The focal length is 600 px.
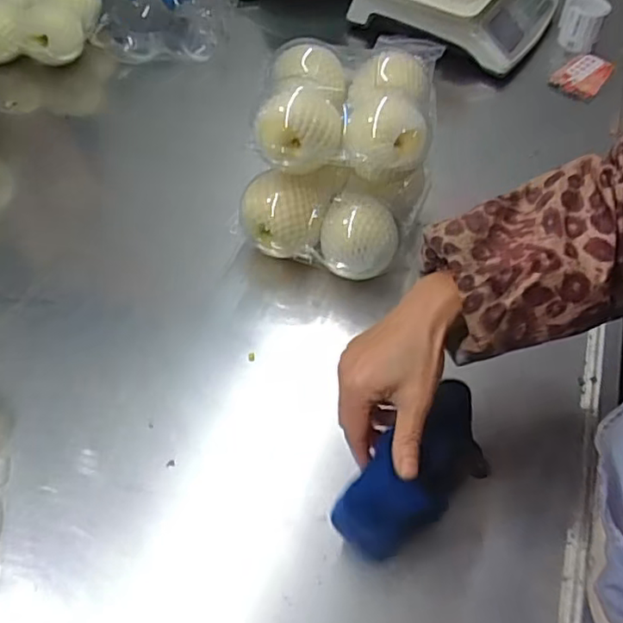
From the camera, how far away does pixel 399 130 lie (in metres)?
0.578

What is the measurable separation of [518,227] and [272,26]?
2.540 ft

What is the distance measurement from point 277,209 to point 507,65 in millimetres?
492

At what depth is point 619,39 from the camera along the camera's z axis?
98.1cm

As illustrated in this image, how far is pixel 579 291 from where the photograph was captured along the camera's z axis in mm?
416

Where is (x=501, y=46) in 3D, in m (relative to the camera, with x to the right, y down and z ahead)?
(0.283, -0.395, 0.873)

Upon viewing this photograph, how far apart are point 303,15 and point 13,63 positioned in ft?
1.572

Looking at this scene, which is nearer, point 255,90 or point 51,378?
point 51,378

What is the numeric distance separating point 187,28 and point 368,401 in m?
0.773

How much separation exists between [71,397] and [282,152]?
1.040ft

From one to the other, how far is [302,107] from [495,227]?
240 millimetres

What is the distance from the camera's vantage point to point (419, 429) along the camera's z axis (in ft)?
1.371

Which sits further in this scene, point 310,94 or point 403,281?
point 403,281

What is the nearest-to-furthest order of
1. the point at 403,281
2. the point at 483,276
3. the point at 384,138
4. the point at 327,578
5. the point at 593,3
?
1. the point at 483,276
2. the point at 327,578
3. the point at 384,138
4. the point at 403,281
5. the point at 593,3

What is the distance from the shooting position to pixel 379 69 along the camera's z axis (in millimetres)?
624

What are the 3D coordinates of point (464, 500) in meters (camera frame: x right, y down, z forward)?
(0.138, 0.169, 0.543)

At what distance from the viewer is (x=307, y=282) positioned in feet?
2.244

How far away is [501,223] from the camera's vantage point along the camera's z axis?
44.5cm

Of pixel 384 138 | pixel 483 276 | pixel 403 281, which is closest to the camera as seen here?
pixel 483 276

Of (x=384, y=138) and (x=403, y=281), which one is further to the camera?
(x=403, y=281)

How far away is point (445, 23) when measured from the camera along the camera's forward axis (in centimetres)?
88.2

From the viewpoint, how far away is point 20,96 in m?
0.934

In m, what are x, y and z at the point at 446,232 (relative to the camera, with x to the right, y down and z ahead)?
(0.098, -0.057, 0.428)
